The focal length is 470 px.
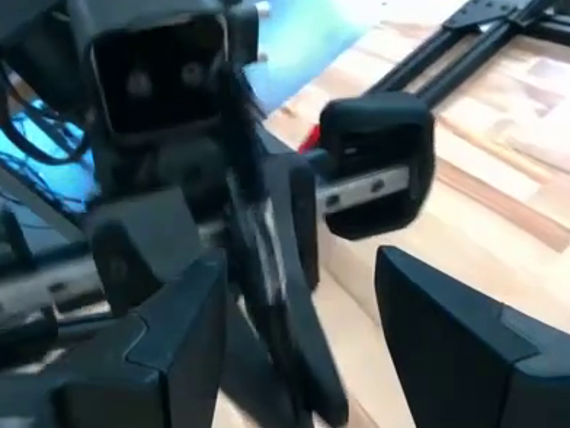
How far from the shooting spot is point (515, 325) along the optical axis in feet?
0.234

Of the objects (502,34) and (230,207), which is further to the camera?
(502,34)

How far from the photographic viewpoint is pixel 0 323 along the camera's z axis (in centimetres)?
16.0

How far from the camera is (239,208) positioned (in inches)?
6.28

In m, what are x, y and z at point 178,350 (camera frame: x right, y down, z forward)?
(-0.014, 0.018, 0.063)

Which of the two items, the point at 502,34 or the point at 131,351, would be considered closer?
the point at 131,351

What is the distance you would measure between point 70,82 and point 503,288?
0.347 m

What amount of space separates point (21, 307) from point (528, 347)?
15.4cm

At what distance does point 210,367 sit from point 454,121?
478 millimetres

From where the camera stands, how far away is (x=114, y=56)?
145mm

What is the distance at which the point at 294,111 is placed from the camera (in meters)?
0.620

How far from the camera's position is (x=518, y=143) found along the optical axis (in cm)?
45.7

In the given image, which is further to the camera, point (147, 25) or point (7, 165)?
point (7, 165)

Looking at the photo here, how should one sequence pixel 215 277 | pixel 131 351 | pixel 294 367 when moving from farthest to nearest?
pixel 294 367
pixel 215 277
pixel 131 351

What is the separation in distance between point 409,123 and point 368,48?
1.618 ft

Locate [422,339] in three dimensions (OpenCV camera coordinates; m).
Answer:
(0.024, 0.022, 0.085)

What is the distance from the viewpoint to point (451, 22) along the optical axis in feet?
1.848

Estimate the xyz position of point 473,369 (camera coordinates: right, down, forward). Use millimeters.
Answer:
(27, 22, 70)

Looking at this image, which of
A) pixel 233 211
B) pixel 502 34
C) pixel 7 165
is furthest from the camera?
pixel 7 165

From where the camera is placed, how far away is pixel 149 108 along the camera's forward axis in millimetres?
163

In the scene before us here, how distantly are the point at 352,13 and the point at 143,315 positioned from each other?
2464 mm

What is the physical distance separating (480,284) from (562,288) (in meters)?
0.057

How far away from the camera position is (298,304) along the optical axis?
122mm
